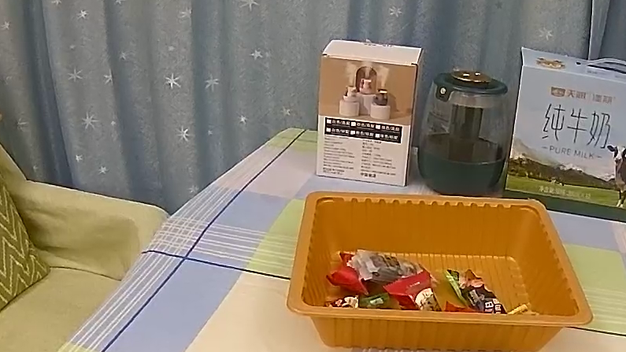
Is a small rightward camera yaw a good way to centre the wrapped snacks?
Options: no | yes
yes
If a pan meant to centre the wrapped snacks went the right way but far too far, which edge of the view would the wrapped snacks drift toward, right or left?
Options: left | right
left
